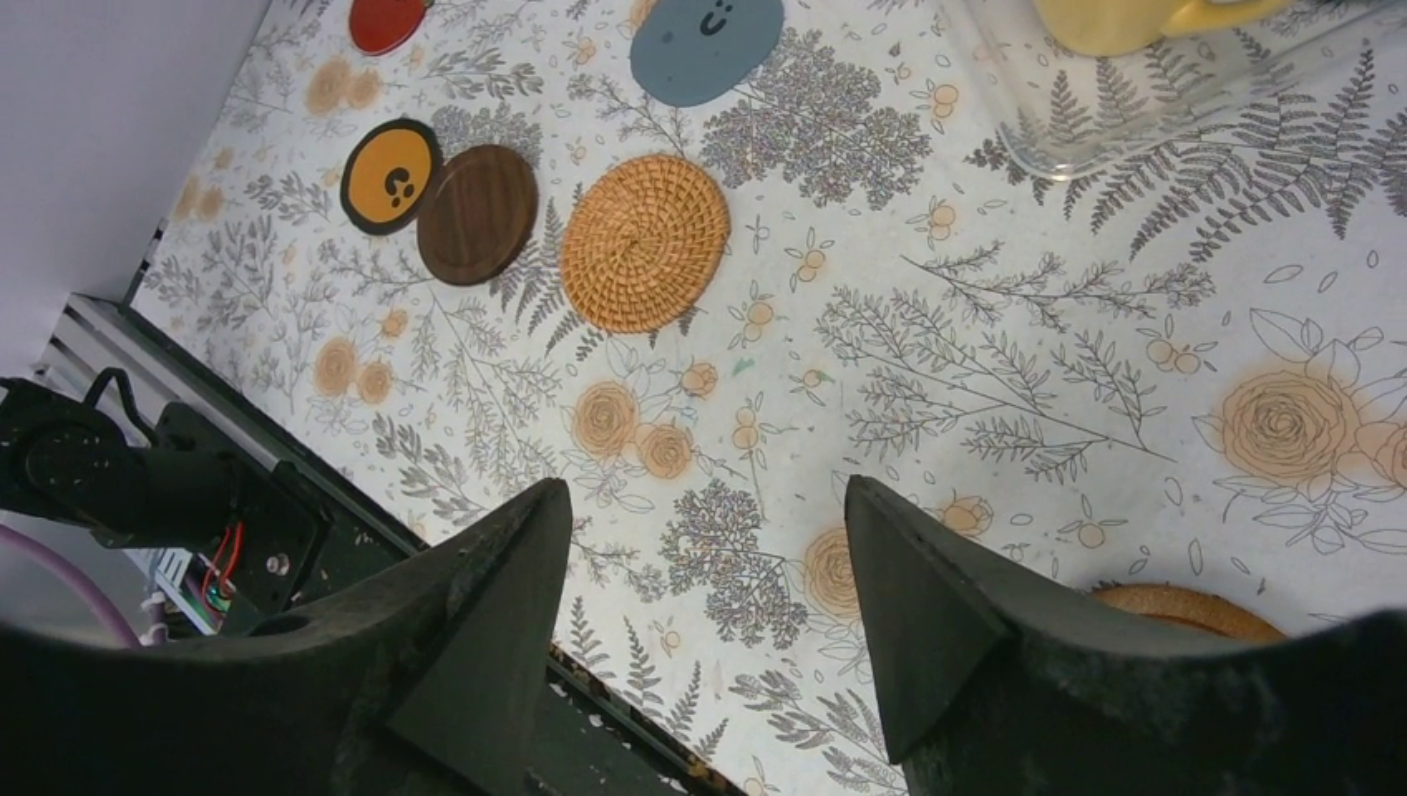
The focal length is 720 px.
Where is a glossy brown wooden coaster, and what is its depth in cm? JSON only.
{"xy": [481, 206], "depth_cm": 43.2}
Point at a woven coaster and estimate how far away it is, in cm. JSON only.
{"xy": [647, 231], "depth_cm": 38.0}
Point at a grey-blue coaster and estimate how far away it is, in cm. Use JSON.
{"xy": [705, 40], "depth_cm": 39.2}
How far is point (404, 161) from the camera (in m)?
0.47
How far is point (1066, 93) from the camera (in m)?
0.31
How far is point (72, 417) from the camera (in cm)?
38.5
